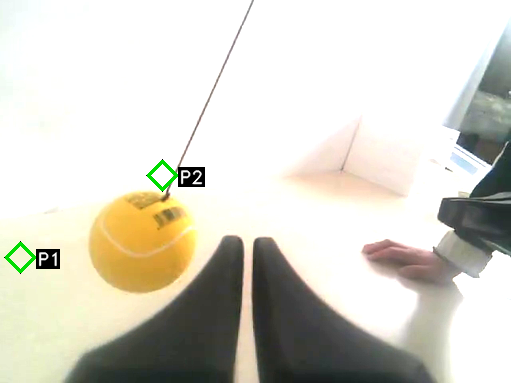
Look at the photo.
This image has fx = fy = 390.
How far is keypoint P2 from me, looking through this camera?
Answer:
Roughly 28.9 inches
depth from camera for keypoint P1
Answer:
Roughly 19.4 inches
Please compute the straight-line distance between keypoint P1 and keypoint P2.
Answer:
Roughly 11.3 inches
